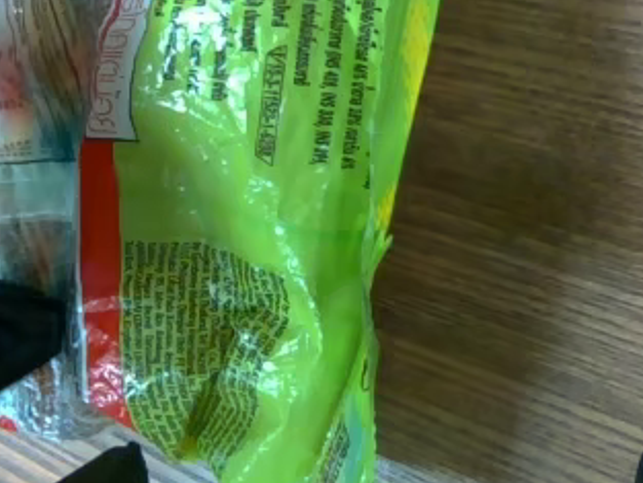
how far apart pixel x=3, y=188 and pixel x=479, y=364
[m] Just the number.
Answer:
0.117
Which is closer to the camera if you compare pixel x=3, y=188 and pixel x=358, y=447?
Answer:
pixel x=358, y=447
How far is pixel x=140, y=233 located from pixel x=358, y=447, in m? Just the number.
Answer:
0.058
What's the distance from my viewpoint to pixel x=109, y=23, in m? Just the number.
Answer:
0.129
